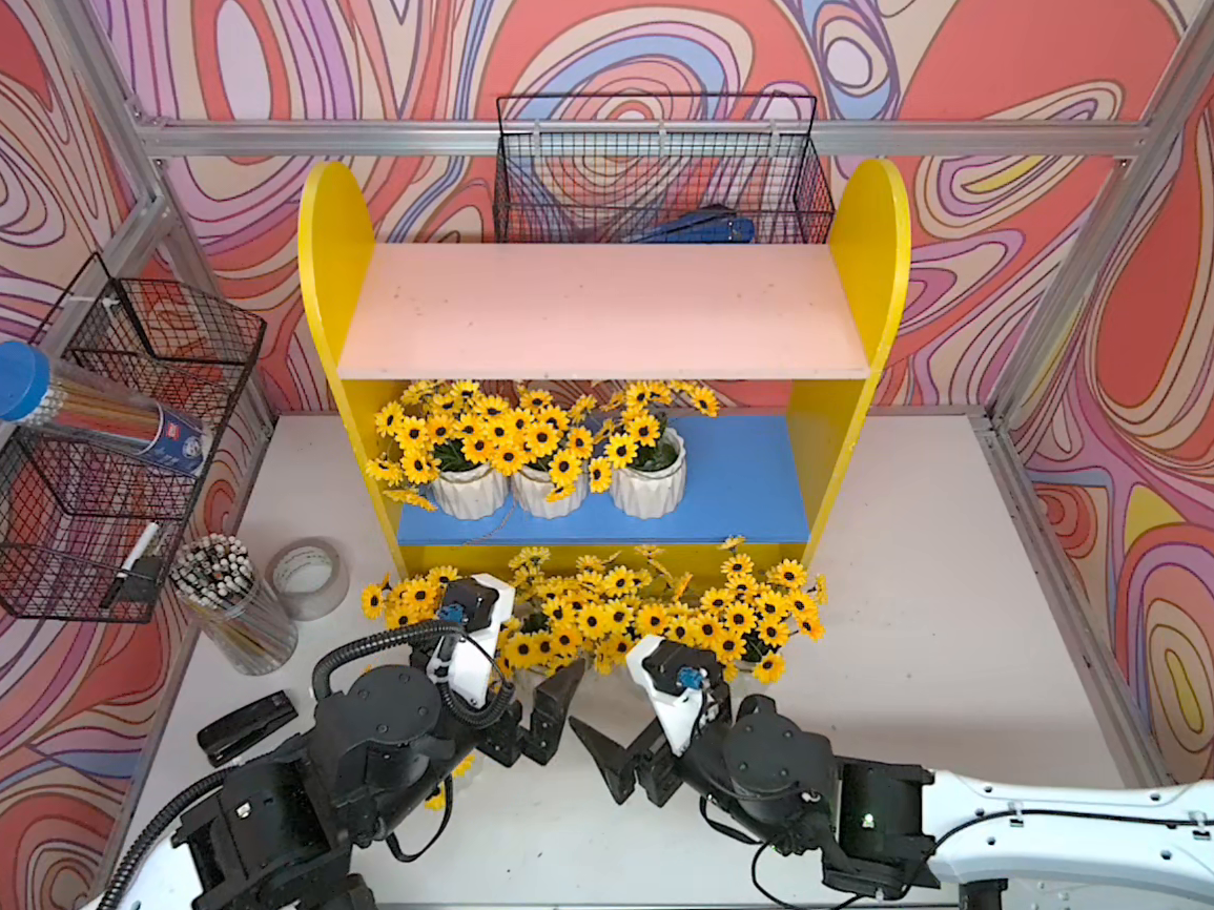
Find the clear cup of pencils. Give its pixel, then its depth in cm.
(213, 576), 81.5 cm
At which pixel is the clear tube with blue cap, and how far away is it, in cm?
(180, 439), 77.0 cm
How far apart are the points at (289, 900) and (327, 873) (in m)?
0.027
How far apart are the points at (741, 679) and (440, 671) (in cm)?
44.8
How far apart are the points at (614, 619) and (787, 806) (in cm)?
34.4
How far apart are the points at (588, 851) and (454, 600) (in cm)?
42.5
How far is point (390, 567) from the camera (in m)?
0.940
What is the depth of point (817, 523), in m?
0.881
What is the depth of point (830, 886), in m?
0.536
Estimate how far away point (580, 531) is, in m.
0.919
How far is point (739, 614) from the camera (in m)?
0.824
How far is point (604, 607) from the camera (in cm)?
82.7
